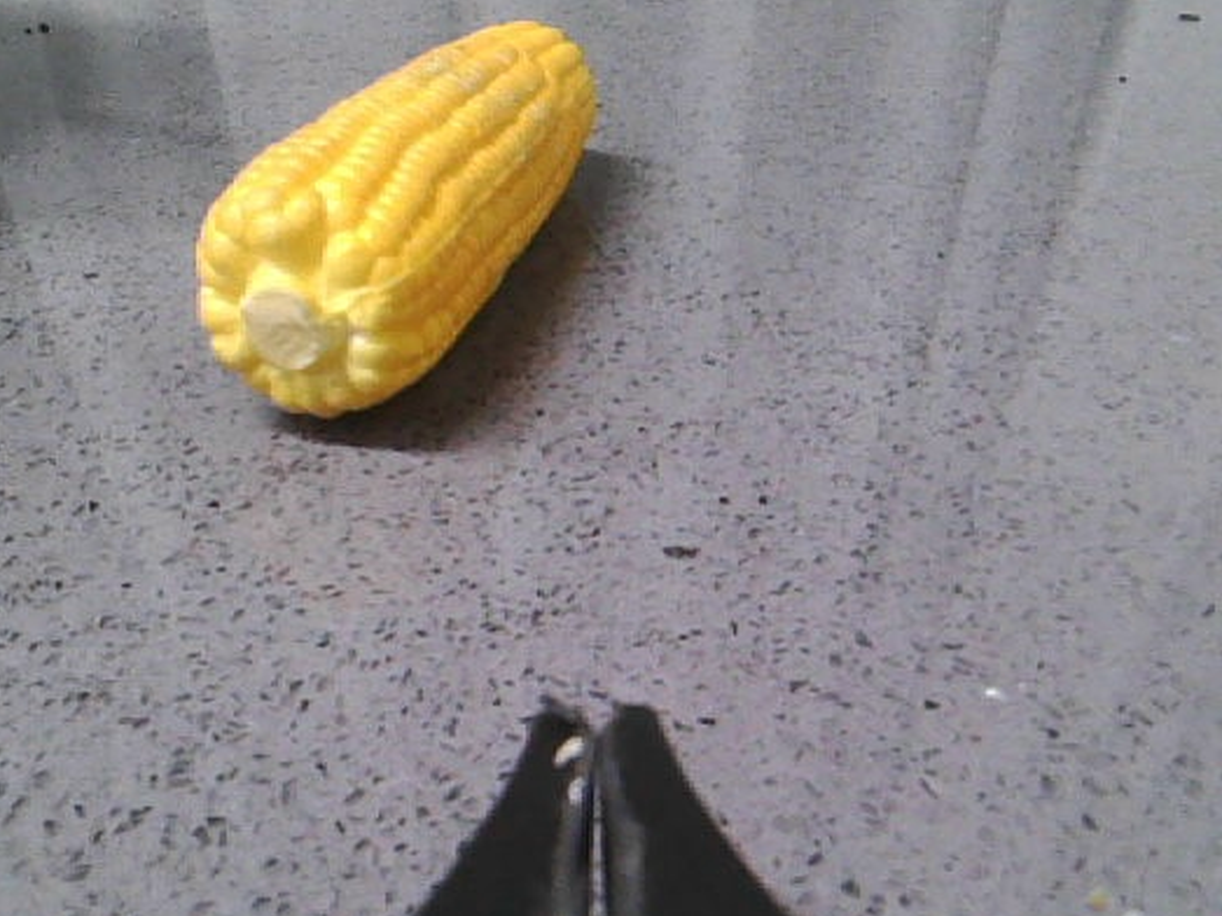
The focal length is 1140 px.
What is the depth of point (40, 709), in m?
0.17
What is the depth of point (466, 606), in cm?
19.2
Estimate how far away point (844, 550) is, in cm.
20.7
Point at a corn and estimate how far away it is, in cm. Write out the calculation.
Position in the image: (358, 244)
Endpoints: (307, 126), (495, 283)
Apparent span = √((495 − 307)² + (283 − 126)²) = 245 px
Actual span ≈ 4.7 cm
Depth = focal length × actual span ÷ apparent span = 1140 × 4.7 ÷ 245 = 21.9 cm
